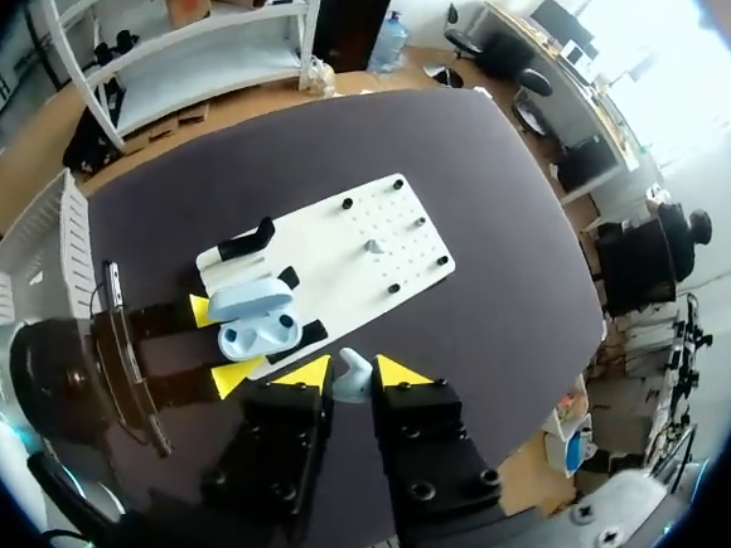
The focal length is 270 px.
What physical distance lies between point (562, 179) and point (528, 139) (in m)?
0.475

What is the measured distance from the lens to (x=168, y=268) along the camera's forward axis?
10.41 inches

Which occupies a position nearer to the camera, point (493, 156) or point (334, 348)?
point (334, 348)

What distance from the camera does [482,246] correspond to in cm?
37.9

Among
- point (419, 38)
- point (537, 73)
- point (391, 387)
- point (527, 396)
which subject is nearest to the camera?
point (391, 387)

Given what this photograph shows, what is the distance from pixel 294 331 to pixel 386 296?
0.184 meters

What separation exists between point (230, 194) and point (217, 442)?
314 mm

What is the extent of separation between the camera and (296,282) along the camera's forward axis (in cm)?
26.3

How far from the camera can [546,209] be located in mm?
450

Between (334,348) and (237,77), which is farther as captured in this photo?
(237,77)

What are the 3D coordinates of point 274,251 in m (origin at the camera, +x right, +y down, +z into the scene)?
(-0.106, -0.026, 0.296)

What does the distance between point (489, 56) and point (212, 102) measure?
243.8cm

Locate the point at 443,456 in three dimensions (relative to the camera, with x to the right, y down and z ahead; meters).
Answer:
(0.022, 0.051, 0.060)

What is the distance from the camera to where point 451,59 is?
178.0cm

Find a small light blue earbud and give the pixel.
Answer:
(352, 381)

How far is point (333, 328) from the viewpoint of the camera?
29.5 cm

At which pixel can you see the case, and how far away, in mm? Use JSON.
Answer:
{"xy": [257, 323], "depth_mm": 139}

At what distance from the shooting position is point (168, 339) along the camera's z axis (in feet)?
0.810

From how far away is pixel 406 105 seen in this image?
0.414 meters
